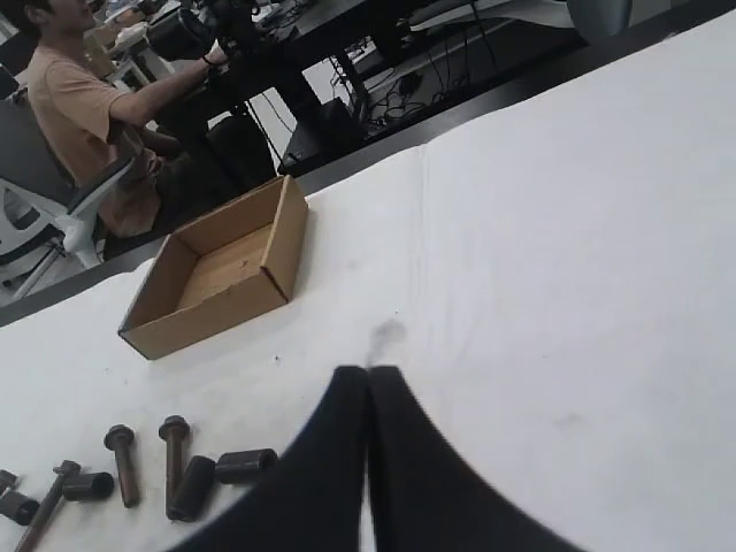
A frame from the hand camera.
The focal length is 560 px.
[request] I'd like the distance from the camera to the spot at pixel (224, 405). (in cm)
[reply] Roughly 40.0 cm
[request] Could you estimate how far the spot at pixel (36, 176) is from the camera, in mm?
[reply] Roughly 1708 mm
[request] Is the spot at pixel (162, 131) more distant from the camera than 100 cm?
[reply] Yep
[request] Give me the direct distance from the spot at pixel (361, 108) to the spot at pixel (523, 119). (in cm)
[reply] Roughly 231.7 cm
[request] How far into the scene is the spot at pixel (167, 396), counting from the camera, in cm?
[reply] Roughly 44.6 cm
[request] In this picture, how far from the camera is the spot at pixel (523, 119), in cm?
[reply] Roughly 49.3 cm
